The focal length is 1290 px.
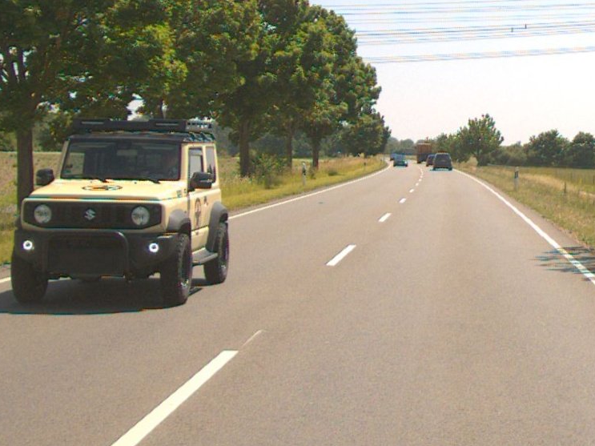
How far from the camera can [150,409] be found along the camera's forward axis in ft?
26.0

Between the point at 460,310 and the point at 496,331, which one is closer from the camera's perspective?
the point at 496,331

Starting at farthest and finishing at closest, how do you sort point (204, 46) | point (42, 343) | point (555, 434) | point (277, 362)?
point (204, 46), point (42, 343), point (277, 362), point (555, 434)

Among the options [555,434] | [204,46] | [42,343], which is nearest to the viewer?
[555,434]

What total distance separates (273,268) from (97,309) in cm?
470

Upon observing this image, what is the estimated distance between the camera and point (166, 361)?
9851 mm

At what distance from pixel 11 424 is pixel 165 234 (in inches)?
269

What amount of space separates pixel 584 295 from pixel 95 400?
23.7 feet

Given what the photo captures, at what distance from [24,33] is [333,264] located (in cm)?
1096

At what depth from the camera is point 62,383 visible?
882 centimetres

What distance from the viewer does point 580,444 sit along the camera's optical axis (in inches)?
267

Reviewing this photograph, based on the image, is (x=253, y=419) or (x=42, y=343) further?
(x=42, y=343)

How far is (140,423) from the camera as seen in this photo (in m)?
7.52

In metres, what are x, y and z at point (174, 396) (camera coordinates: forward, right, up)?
(8.30, -0.75, -1.03)

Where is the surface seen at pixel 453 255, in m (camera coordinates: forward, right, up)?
(19.58, 2.36, -0.48)

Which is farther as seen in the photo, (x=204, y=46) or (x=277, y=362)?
(x=204, y=46)

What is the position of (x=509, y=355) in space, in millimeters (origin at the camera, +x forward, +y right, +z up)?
(9947, 1639, -980)

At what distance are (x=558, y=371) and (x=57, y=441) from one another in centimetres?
366

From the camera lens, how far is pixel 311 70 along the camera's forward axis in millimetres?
56919

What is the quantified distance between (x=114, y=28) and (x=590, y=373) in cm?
2134

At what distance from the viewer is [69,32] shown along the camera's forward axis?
28.9 meters

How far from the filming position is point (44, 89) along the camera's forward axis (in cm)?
2893

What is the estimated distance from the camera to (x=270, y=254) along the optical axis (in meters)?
19.7
